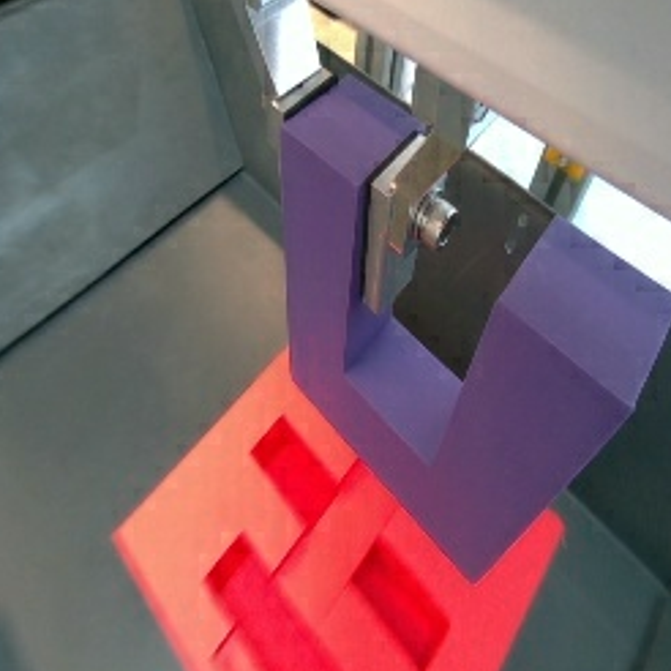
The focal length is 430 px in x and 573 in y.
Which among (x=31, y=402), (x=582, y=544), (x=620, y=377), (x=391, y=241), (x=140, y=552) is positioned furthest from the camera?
(x=31, y=402)

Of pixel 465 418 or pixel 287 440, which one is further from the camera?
pixel 287 440

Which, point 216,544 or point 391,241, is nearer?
point 391,241

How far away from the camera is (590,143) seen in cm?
6.4

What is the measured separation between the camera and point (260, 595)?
320mm

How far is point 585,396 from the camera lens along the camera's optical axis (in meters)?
0.094

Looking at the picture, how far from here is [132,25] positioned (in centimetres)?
46.6

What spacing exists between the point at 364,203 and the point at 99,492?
13.43 inches

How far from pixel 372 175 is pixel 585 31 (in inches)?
2.56

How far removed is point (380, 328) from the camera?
0.177 meters

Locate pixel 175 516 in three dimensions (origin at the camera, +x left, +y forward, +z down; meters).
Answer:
(0.114, 0.300, 0.097)

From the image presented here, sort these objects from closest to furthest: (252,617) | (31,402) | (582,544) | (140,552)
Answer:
(140,552), (252,617), (582,544), (31,402)

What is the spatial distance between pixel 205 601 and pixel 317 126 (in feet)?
0.811

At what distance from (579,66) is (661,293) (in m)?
0.063

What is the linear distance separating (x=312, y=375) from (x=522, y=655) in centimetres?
26.4

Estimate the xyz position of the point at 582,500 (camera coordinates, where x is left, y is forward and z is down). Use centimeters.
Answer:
(-21.5, 37.4, 10.8)

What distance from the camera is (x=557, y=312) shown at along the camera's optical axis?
0.320 ft

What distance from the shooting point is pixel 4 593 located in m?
0.319

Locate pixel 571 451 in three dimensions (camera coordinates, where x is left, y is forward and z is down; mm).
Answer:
(-57, 104, 21)

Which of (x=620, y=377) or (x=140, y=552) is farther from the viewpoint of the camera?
(x=140, y=552)

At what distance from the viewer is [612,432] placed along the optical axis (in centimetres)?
9.3

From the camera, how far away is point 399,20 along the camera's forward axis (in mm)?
76

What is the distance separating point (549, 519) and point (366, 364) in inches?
8.71
